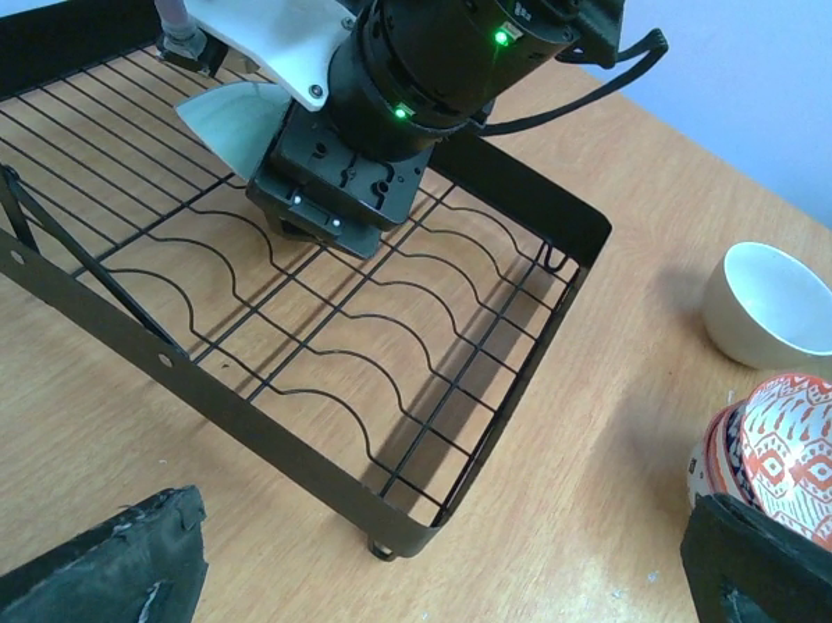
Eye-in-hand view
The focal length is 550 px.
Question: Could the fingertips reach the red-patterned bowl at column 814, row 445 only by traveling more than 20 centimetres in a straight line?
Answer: Yes.

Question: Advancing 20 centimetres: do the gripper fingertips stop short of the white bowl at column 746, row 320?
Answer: Yes.

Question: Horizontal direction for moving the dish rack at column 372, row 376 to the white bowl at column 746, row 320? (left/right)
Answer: right

